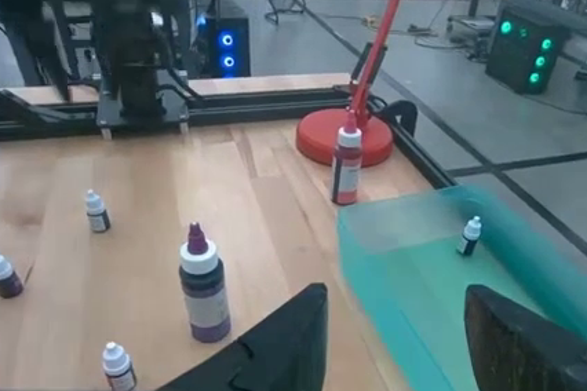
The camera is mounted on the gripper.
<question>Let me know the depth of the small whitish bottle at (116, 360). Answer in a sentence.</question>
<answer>It's about 33.0 centimeters away.</answer>
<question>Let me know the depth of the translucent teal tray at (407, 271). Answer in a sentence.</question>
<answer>It's about 48.9 centimeters away.</answer>
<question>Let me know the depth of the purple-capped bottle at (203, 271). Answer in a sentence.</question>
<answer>It's about 34.4 centimeters away.</answer>
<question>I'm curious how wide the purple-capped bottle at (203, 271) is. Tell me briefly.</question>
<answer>The purple-capped bottle at (203, 271): about 3.2 centimeters.</answer>
